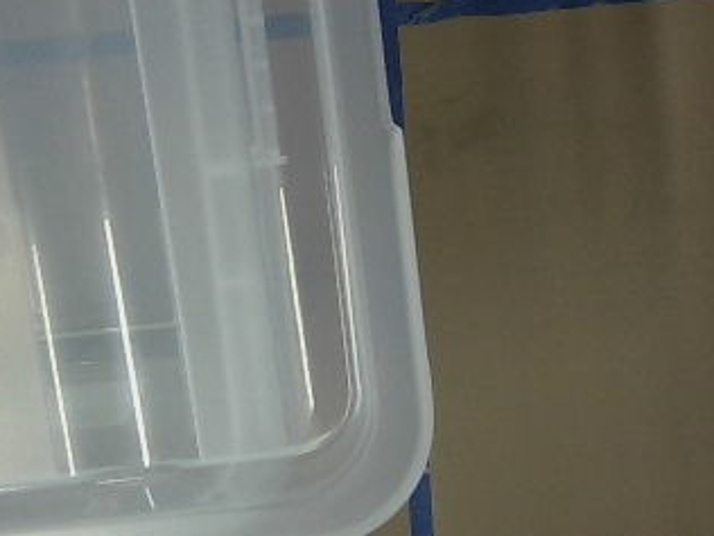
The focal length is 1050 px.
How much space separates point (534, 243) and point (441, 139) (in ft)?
0.19

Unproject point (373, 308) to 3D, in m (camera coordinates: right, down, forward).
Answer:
(0.004, 0.010, 0.260)

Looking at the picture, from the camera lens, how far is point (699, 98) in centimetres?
43.5

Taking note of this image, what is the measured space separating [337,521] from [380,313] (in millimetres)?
54

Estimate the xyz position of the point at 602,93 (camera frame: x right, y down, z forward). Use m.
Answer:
(0.099, -0.070, 0.434)

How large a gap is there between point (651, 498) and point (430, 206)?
0.16 meters

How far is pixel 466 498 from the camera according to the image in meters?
0.45

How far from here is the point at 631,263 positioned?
17.40 inches

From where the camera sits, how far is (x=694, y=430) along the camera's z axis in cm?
45.0

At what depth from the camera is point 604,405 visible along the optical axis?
449 mm

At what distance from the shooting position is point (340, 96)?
0.855 ft

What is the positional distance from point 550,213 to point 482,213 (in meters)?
0.03

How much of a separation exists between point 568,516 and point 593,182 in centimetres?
14.4

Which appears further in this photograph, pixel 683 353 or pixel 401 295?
pixel 683 353

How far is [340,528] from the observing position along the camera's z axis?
263 millimetres

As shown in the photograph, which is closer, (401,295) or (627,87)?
(401,295)

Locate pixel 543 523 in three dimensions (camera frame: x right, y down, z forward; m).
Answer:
(0.081, 0.111, 0.455)

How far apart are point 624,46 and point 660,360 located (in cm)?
13.1

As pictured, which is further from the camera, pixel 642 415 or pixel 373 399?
pixel 642 415

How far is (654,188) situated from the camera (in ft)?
1.44

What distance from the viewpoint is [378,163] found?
258 mm
